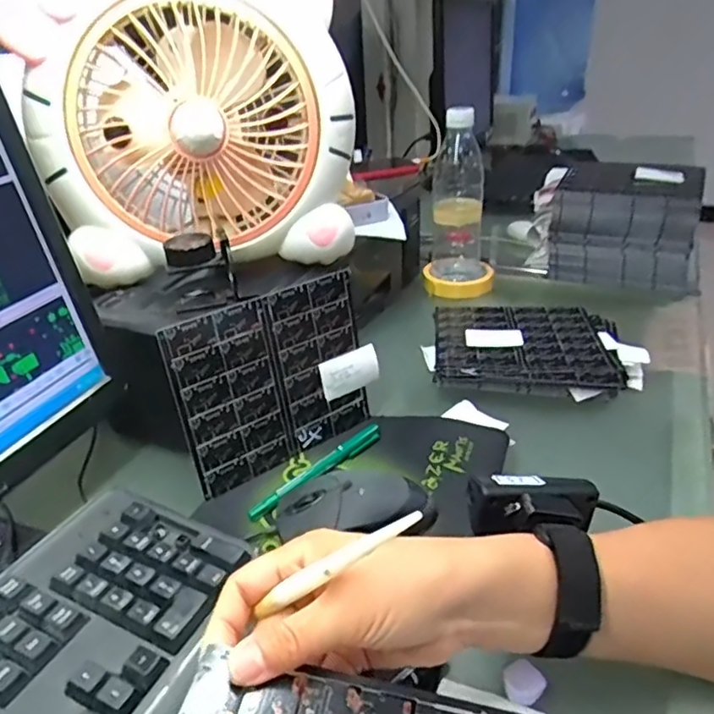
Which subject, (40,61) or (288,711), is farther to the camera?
(40,61)

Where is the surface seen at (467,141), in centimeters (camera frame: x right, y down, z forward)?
(12.9, -25.1, 69.3)

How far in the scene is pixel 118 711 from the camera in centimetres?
29.4

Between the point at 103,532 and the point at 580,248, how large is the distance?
657mm

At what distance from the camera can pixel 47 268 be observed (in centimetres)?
41.5

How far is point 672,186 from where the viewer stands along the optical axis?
77.6 centimetres

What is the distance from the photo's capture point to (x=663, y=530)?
332 mm

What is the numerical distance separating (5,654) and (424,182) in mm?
658

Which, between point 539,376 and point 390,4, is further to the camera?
point 390,4

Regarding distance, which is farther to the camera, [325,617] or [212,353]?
[212,353]

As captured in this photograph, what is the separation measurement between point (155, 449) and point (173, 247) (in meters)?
0.190

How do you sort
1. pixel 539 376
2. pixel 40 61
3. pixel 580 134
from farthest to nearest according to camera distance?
pixel 580 134 → pixel 539 376 → pixel 40 61

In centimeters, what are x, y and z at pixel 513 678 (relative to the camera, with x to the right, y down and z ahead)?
(8.4, 17.2, 31.8)

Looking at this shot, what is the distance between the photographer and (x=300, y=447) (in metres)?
0.506

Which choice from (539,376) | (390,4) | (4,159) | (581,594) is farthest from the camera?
(390,4)

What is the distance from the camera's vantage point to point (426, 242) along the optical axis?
0.858 meters

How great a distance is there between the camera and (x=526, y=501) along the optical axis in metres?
0.325

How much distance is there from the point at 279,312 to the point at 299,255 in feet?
0.309

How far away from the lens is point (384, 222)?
66.6 cm

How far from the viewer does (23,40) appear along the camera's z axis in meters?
0.431

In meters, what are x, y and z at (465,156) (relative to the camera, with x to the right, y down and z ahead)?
(0.129, -0.238, 0.703)

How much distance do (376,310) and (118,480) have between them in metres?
0.350

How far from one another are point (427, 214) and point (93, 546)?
605mm
